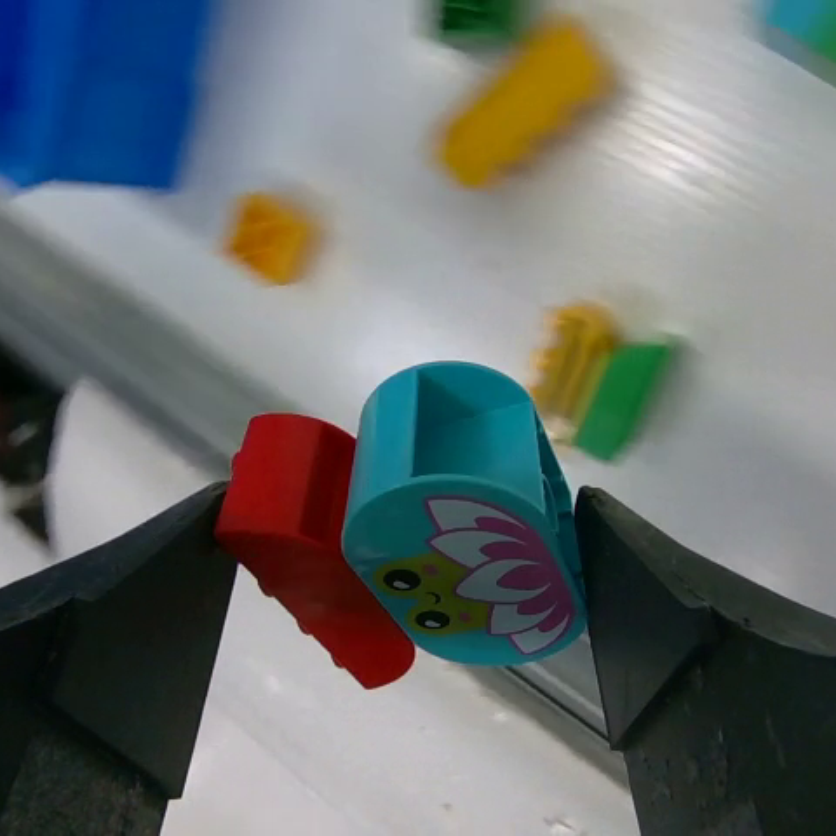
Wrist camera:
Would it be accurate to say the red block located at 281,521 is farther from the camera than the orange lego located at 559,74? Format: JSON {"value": "no"}
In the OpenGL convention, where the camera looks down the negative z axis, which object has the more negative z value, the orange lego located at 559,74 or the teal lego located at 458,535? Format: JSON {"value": "the orange lego"}
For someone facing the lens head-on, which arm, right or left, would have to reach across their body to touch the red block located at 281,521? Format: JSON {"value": "left"}
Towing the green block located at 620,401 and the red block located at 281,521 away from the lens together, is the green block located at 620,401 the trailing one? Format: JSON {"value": "no"}
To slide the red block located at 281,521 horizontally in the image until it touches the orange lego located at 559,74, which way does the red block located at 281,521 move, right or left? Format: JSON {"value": "right"}
